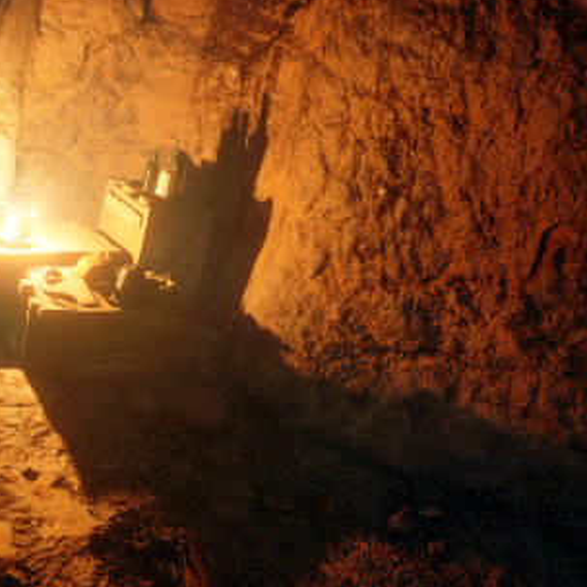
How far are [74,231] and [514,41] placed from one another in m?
3.49

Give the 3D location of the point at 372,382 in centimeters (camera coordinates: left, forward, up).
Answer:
(-57, 432, -62)

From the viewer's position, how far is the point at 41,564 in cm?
276

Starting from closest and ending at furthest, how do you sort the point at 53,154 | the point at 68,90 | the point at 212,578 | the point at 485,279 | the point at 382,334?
1. the point at 212,578
2. the point at 485,279
3. the point at 382,334
4. the point at 68,90
5. the point at 53,154

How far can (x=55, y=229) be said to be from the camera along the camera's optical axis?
4.98m

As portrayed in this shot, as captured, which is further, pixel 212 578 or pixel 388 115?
pixel 388 115

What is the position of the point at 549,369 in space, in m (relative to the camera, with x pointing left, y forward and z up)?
(-1.61, 3.72, -0.47)

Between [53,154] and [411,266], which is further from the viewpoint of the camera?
[53,154]

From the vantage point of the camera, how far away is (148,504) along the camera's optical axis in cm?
325

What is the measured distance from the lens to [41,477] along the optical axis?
10.6ft

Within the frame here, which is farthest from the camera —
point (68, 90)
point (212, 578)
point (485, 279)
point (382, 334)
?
point (68, 90)

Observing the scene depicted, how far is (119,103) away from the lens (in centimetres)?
586

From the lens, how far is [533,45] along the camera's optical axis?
131 inches

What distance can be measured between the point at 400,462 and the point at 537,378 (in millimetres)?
1144

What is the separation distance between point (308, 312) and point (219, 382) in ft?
2.76

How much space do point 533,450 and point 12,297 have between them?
3658mm

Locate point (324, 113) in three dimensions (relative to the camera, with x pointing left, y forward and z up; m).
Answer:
(-0.23, 4.33, 1.26)

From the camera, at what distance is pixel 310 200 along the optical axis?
4.46 meters

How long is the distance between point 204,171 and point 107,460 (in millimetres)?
3076

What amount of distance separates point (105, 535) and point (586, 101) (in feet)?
10.7

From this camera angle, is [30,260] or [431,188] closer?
[431,188]

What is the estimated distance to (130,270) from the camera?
14.0ft

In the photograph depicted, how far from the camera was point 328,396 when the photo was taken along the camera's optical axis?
4.38 metres
